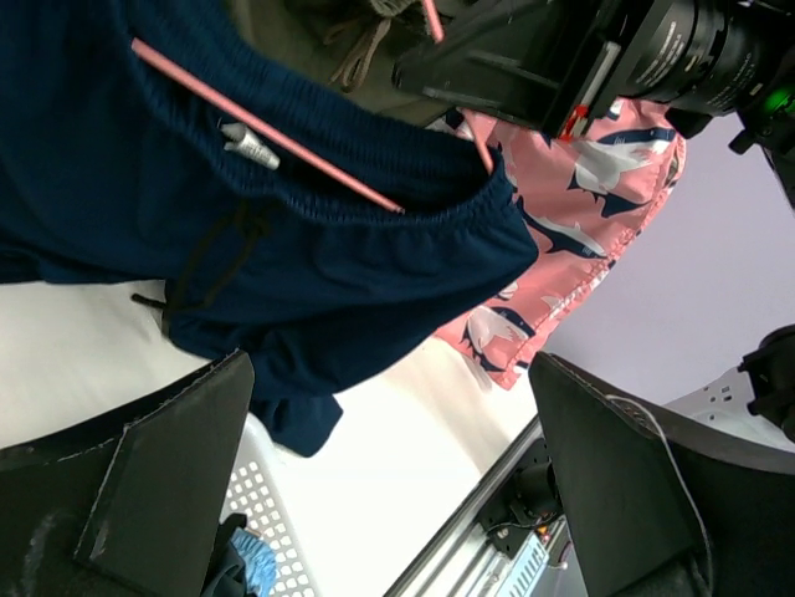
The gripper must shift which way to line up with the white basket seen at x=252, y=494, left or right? Left
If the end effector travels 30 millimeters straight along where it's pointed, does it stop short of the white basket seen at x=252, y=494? Yes
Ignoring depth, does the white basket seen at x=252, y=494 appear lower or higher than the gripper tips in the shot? Lower
